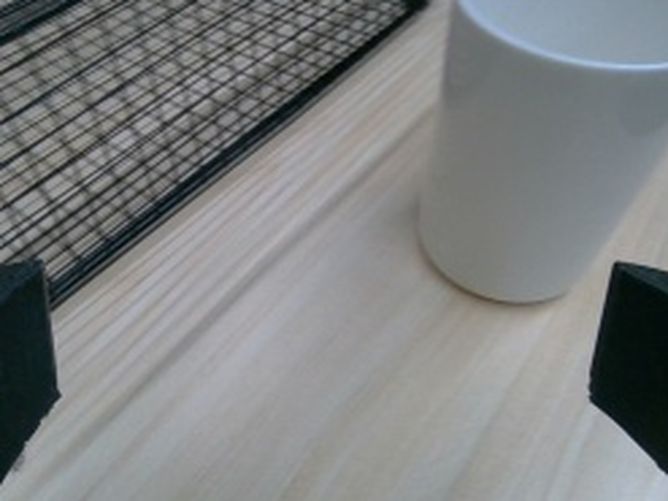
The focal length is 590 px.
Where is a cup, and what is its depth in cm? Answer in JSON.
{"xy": [574, 109], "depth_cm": 14.1}
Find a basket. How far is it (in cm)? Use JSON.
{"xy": [63, 82], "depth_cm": 30.5}
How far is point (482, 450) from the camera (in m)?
0.175
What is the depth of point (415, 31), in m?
0.330
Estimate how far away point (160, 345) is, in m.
0.204
